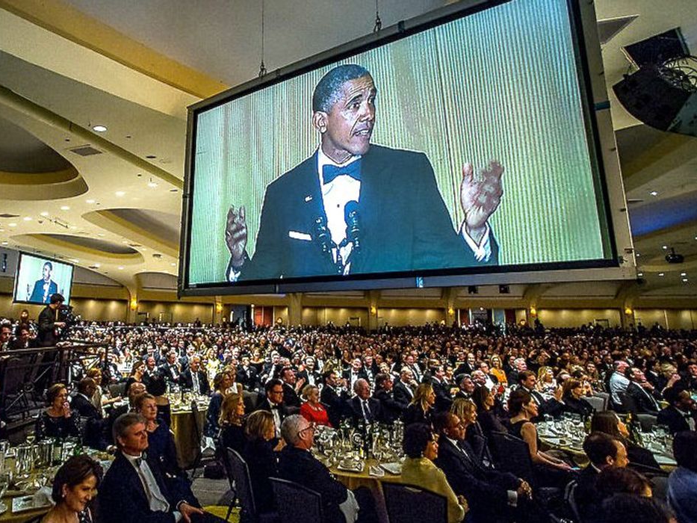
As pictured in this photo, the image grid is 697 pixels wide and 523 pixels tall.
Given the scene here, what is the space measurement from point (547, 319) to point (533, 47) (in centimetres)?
4141

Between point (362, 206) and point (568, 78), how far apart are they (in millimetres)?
1502

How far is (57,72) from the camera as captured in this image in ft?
15.2

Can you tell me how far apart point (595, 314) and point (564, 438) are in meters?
38.9

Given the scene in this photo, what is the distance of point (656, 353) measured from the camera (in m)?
17.5

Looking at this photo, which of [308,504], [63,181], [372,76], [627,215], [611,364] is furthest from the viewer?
[611,364]

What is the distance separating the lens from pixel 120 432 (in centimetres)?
299

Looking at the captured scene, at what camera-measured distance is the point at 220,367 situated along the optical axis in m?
11.5

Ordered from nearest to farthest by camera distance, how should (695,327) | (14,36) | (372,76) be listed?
(372,76) → (14,36) → (695,327)

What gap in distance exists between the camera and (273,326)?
123 ft

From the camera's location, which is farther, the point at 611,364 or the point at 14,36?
the point at 611,364

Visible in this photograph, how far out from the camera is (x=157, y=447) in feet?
13.7

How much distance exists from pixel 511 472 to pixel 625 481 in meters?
1.99

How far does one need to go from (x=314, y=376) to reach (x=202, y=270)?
6666mm

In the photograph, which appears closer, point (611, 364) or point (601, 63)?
point (601, 63)

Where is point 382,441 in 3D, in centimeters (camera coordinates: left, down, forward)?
(-34, 190, 447)

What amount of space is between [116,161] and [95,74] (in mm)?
3552

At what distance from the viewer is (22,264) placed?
17.8 meters

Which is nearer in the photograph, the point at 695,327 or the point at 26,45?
the point at 26,45

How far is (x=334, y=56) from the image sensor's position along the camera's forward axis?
142 inches

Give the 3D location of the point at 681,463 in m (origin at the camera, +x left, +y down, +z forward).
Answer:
(-2.17, 1.33, 2.97)

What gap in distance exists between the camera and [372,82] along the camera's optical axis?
3389 mm

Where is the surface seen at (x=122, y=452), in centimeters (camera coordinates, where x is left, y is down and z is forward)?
(167, 141, 297)
